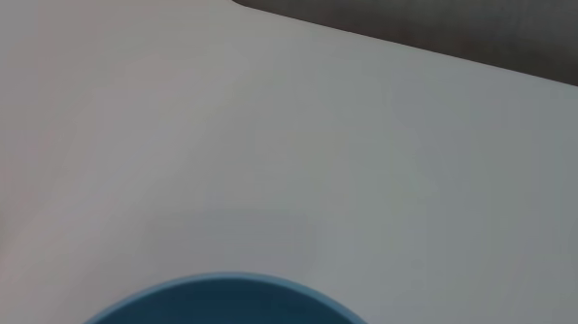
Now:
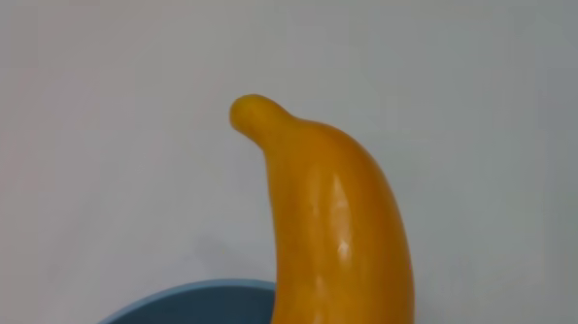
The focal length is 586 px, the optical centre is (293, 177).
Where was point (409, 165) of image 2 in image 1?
[398, 204]
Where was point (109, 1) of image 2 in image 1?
[148, 0]
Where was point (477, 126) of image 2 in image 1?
[462, 186]
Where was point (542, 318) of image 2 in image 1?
out of view
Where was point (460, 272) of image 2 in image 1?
[429, 301]
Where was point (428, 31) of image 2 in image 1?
[433, 100]
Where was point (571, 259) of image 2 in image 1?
[525, 311]
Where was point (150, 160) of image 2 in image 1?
[161, 144]
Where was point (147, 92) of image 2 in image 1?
[169, 86]
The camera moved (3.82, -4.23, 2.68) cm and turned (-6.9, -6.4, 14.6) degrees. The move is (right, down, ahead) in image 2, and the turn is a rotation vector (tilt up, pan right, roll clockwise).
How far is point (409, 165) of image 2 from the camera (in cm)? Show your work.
In image 1: (398, 204)
Lens distortion: small
With the camera's turn undone = (398, 204) rotated by (6.9, 6.4, -14.6) degrees = (462, 97)
Disparity in y = 97 - 165 = -68 px
Pixels from centre = 97 - 177 = -80 px
Depth = (focal length × move down - pixels from centre × move ahead) / disparity = (586 × (-4.23) - (-80) × 2.68) / (-68) = (-2478.78 - (-214.4)) / (-68) = -2264.38 / (-68) = 33.3 cm
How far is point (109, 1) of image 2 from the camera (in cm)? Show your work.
In image 1: (148, 0)
Lens distortion: small
With the camera's turn undone = (148, 0) rotated by (6.9, 6.4, -14.6) degrees = (162, -38)
Disparity in x = 162 - 109 = 53 px
Pixels from centre = 162 - 293 = -131 px
Depth = (focal length × move right - pixels from centre × move ahead) / disparity = (586 × 3.82 - (-131) × 2.68) / 53 = (2238.52 - (-351.08)) / 53 = 2589.6 / 53 = 48.9 cm
